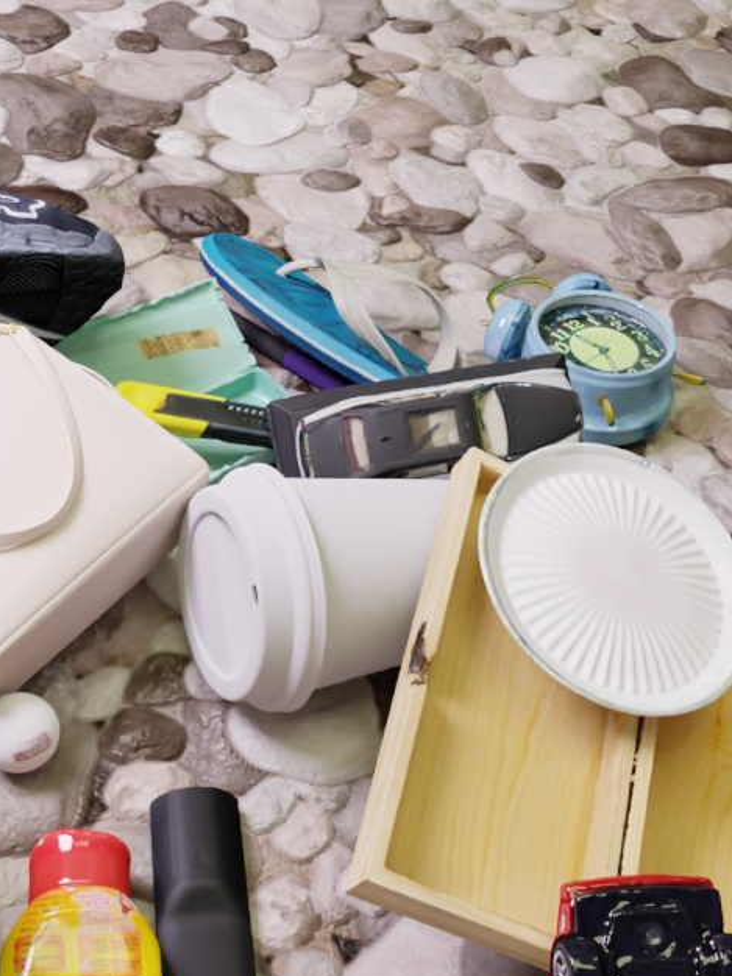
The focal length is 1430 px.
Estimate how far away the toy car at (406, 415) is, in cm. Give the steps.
Opposite edges: (273, 451), (579, 399)
True size ≈ 18.4 cm
Apparent size = √((579 - 273)² + (451 - 399)²) = 310 px
Distance from the camera = focal length × true size / apparent size = 1430 × 18.4 / 310 = 84.9 cm
